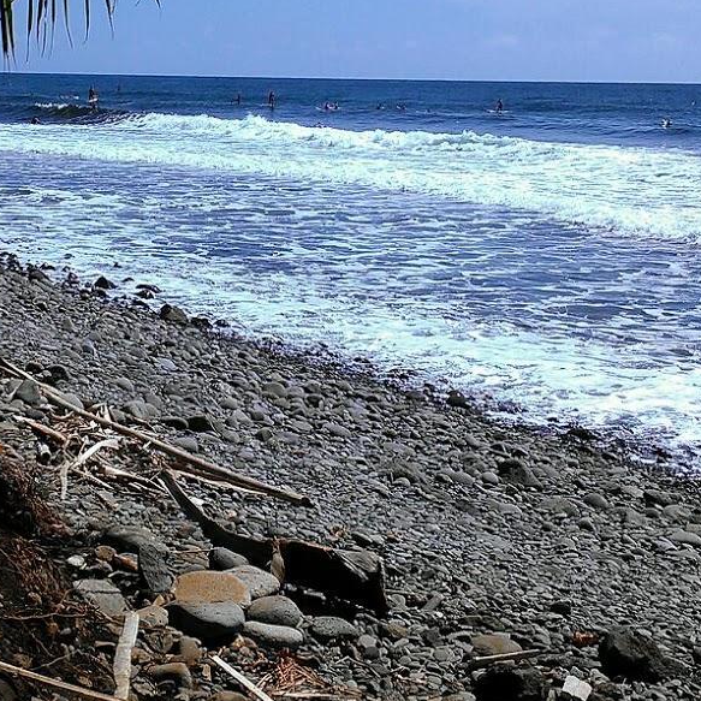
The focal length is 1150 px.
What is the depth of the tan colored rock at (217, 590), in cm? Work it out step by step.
Opposite edges: (172, 589), (249, 591)
Real size ≈ 27.4 cm
Size in pixels = √((249 - 172)² + (591 - 589)²) = 77 px
Depth = focal length · real size / size in pixels = 1150 · 27.4 / 77 = 409.2 cm
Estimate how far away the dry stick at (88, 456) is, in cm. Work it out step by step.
Opposite edges: (59, 495), (122, 436)
Real size ≈ 40.0 cm
Size in pixels = √((122 - 59)² + (495 - 436)²) = 86 px
Depth = focal length · real size / size in pixels = 1150 · 40.0 / 86 = 534.9 cm
